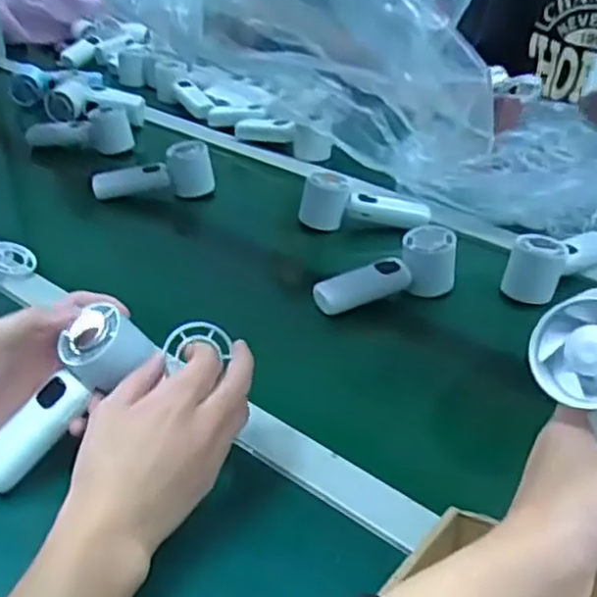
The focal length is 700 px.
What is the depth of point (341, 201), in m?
0.822
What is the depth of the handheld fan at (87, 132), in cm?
104.5
